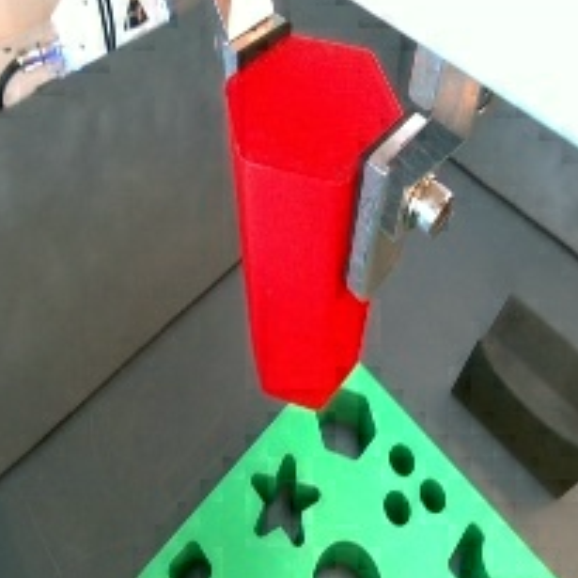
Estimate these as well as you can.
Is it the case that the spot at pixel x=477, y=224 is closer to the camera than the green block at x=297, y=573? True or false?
False
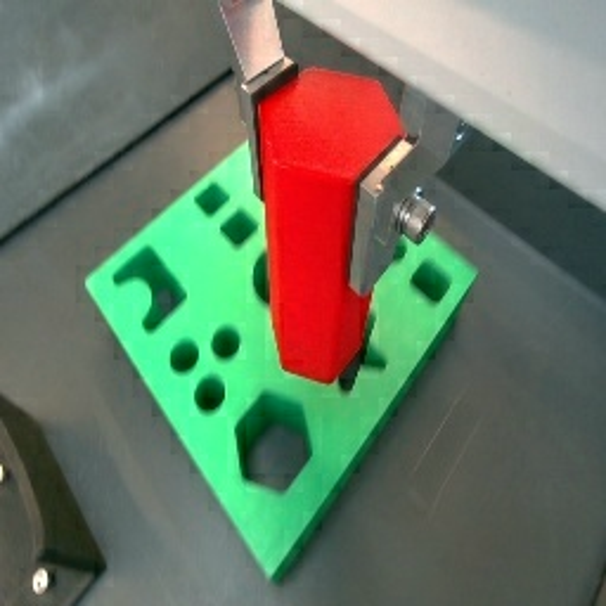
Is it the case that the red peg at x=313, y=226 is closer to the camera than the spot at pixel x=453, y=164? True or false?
True
